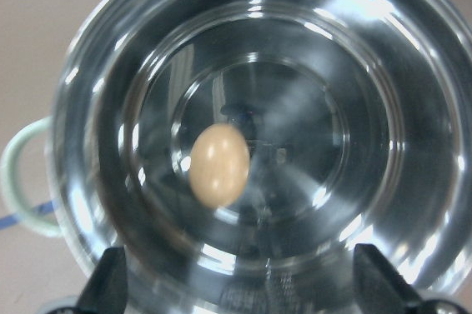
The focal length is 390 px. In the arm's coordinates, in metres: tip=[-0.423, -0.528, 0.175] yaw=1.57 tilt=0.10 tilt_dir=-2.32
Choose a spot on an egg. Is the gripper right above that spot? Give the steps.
Egg: at (213, 185)
Where the gripper would land: (237, 191)
Offset right in the picture: about -0.017 m
Offset up in the picture: about 0.005 m
Picture right, in the arm's axes = (cos(yaw), sin(yaw)) = (cos(1.57), sin(1.57)) = (0.001, 1.000)
Picture up, in the arm's axes = (-sin(yaw), cos(yaw)) = (-1.000, 0.001)
Move = offset right * picture right + offset up * picture up = -0.017 * (0.001, 1.000) + 0.005 * (-1.000, 0.001) = (-0.005, -0.017) m
Goal = tip + move = (-0.423, -0.528) + (-0.005, -0.017) = (-0.428, -0.545) m
Distance to move = sqrt((-0.005)^2 + (-0.017)^2) = 0.018 m
Lined up (within 0.02 m)? 0.018 < 0.02, so yes
